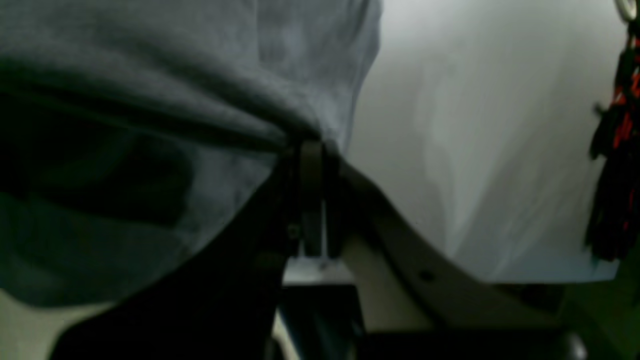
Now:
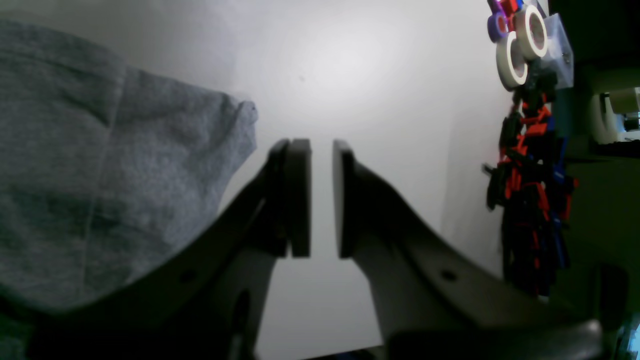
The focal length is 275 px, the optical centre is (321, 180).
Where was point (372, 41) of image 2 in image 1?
out of view
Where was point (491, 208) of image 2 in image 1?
[593, 157]
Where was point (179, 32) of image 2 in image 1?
out of view
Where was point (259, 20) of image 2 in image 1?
out of view
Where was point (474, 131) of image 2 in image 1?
[591, 59]
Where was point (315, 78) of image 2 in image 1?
out of view
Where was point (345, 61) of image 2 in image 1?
out of view
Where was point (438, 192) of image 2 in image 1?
[530, 132]
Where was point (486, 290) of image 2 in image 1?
on the gripper
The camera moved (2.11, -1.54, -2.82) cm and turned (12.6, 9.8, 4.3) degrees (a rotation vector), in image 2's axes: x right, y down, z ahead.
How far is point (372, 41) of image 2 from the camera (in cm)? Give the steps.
Match in image 1: out of view, so can't triangulate
Depth ≈ 35.3 cm
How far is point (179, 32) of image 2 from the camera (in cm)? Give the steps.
Match in image 1: out of view, so can't triangulate
Depth ≈ 21.2 cm
